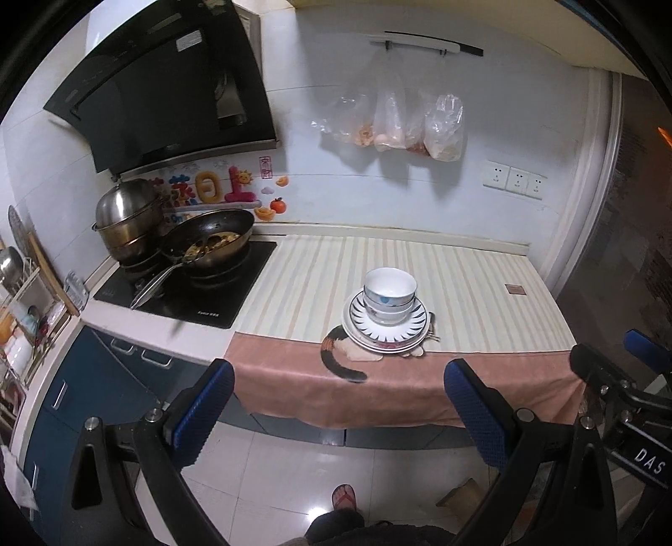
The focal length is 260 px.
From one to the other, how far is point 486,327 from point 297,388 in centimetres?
47.9

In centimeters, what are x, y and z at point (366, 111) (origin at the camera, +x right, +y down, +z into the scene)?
(6.7, -44.9, 56.6)

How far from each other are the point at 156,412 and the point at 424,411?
579 mm

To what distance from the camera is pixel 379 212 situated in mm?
837

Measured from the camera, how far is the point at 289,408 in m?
0.572

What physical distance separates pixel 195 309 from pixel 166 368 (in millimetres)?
216

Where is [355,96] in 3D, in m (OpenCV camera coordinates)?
(0.038, -0.481, 0.536)

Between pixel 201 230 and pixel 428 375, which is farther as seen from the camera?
pixel 201 230

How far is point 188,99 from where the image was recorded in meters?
0.427

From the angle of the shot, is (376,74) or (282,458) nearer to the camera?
(376,74)

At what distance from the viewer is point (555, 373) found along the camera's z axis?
455mm

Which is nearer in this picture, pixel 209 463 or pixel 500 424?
pixel 500 424

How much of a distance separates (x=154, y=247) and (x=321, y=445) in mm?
1085

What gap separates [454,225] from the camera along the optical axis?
32.56 inches

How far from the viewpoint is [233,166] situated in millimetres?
767

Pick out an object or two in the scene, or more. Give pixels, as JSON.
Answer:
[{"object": "wok", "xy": [208, 246]}]

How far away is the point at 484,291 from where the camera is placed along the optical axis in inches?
26.99

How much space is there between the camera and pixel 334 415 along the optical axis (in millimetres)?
564
